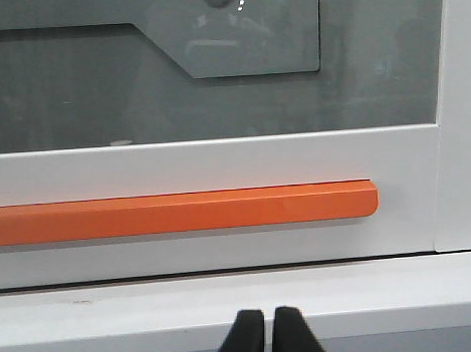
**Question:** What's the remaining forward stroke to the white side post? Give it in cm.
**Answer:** 28.0

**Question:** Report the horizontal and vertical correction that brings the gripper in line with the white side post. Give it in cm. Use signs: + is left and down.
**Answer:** -15.6, -0.9

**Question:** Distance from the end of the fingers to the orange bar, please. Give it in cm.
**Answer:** 24.8

